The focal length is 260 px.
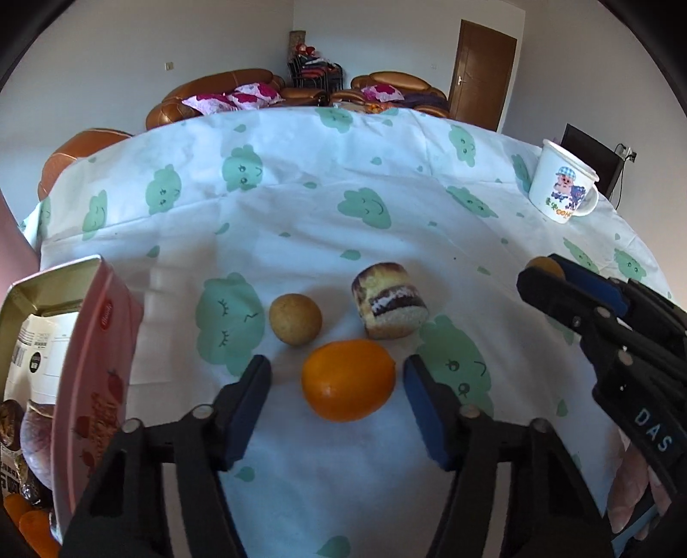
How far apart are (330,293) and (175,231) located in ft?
0.49

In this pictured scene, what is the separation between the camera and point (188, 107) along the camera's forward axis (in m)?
1.56

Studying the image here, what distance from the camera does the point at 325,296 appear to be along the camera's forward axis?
0.15 metres

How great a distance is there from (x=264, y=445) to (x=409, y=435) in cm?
6.6

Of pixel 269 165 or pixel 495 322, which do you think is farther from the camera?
pixel 269 165

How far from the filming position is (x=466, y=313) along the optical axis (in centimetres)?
15.1

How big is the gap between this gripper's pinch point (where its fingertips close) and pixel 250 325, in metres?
0.05

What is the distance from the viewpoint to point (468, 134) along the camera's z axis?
0.28 meters

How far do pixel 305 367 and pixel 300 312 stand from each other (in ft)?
0.10

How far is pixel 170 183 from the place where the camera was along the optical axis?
223 mm

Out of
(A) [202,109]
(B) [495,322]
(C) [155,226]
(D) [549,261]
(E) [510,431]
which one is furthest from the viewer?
(A) [202,109]

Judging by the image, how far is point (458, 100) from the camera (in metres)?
2.89

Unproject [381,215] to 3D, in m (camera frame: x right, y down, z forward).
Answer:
(0.038, -0.067, 0.217)

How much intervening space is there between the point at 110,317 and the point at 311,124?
265mm

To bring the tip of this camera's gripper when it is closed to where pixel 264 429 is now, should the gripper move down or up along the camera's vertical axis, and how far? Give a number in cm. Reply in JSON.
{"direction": "down", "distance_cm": 2.6}

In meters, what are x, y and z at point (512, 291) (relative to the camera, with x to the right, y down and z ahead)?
(0.132, -0.001, 0.164)

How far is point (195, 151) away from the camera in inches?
8.96

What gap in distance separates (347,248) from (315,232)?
2.8 centimetres

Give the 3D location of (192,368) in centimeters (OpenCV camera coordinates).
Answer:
(-7.5, 3.9, 11.9)

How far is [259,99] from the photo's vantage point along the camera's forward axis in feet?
6.67

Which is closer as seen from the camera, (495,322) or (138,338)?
(138,338)

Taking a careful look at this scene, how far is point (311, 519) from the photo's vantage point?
7.9cm

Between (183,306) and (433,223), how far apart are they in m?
0.20

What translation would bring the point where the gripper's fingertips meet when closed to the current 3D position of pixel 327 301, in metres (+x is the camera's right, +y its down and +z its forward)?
(-0.005, -0.030, 0.020)

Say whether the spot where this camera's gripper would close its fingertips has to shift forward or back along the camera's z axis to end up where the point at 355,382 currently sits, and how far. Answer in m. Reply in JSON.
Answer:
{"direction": "back", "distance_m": 0.038}

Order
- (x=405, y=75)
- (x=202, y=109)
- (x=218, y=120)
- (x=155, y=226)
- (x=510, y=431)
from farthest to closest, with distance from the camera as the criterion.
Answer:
(x=405, y=75) > (x=202, y=109) > (x=218, y=120) > (x=155, y=226) > (x=510, y=431)

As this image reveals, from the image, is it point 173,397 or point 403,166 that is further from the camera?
point 403,166
